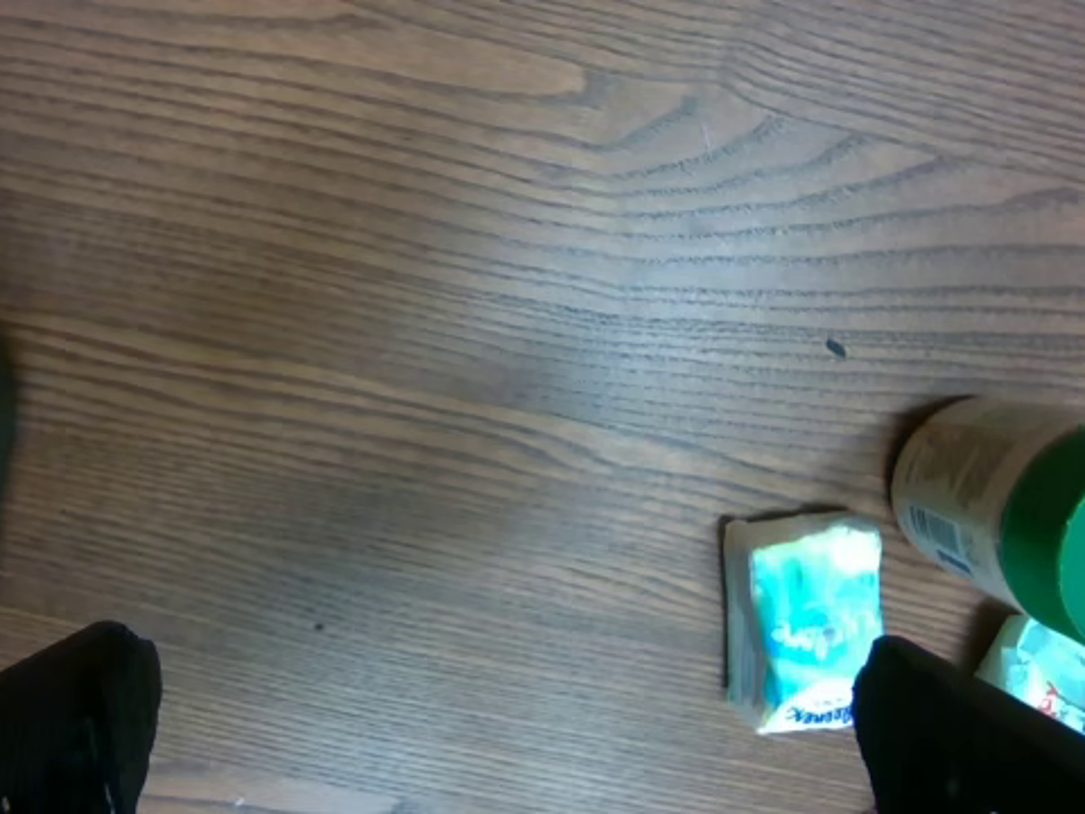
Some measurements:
Suppose the image is mirrored so that its left and right trade places. Is the snack packet located at column 803, row 561 then on the right or left side?
Answer:
Left
Is the snack packet located at column 803, row 561 lost if only the right half of the frame is kept?
Answer:
No
